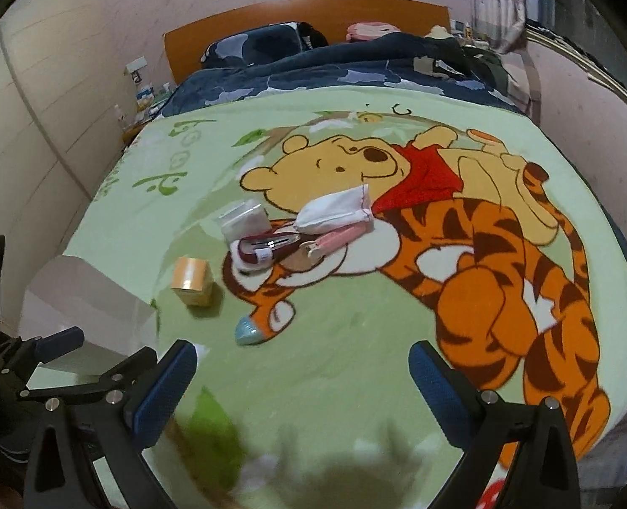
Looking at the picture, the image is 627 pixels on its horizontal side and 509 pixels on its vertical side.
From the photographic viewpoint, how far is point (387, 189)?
46.2cm

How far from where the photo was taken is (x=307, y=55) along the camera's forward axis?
3.228 feet

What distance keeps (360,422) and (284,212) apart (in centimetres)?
36.1

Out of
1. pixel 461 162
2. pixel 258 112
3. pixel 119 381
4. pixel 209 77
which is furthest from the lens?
pixel 209 77

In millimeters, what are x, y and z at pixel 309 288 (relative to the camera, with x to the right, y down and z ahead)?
(-5, 49, 372)

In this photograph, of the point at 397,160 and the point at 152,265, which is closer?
the point at 152,265

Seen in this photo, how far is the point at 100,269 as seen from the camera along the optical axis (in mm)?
430

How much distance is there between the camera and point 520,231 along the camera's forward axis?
388mm

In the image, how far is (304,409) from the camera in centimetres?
27.4

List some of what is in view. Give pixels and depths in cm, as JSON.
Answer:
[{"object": "dark blue quilt", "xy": [349, 80], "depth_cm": 84.5}]

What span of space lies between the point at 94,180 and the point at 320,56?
1.413 metres

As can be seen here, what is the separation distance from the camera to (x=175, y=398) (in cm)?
7.9

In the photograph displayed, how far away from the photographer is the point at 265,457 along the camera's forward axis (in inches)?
9.29

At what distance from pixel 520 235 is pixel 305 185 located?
44.3 cm

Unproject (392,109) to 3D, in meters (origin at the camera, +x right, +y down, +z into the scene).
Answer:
(0.241, -0.435, 0.661)

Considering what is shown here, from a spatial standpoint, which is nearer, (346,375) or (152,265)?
(346,375)

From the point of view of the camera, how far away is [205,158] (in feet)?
2.005

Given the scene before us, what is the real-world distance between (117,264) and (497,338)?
705mm
